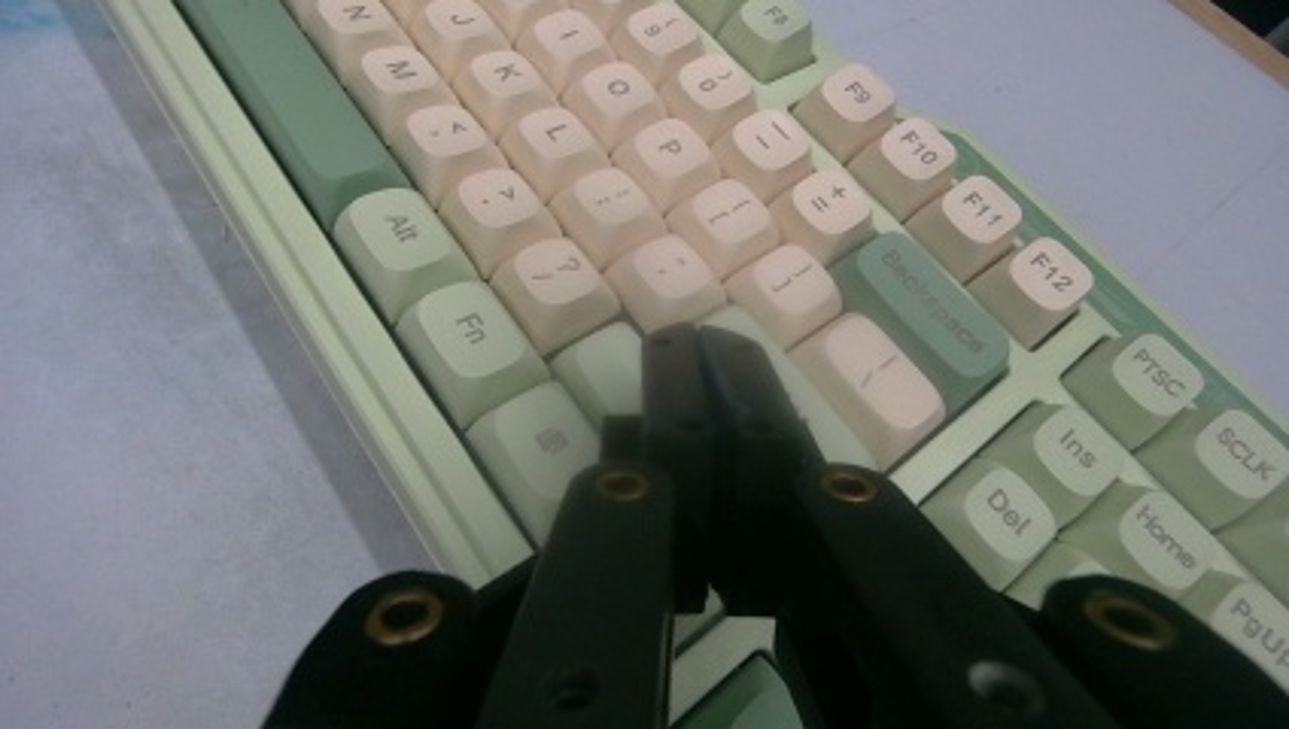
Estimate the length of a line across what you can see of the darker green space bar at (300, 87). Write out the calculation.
Real size ~ 1.7 cm
Endpoints: (254, 119), (327, 70)
Size in the image = sqrt((327 - 254)**2 + (119 - 70)**2) = 88 px
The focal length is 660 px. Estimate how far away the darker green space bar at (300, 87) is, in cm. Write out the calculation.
Distance from the camera = focal length * real size / size in the image = 660 * 1.7 / 88 = 12.8 cm
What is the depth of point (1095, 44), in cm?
26.7
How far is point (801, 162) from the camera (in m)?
0.137
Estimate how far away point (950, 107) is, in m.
0.222
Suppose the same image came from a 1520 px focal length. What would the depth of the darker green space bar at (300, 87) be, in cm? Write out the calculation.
Distance from the camera = focal length * real size / size in the image = 1520 * 1.7 / 88 = 29.4 cm
